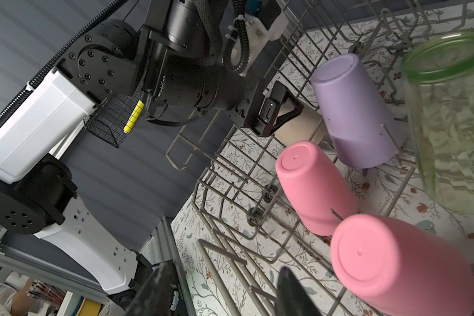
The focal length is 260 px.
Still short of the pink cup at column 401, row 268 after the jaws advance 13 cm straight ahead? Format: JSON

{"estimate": false}

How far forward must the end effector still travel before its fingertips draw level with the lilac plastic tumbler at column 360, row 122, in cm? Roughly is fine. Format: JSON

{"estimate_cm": 22}

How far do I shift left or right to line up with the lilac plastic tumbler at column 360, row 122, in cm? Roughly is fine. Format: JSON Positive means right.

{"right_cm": 16}

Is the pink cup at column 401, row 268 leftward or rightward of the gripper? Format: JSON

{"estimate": "right"}

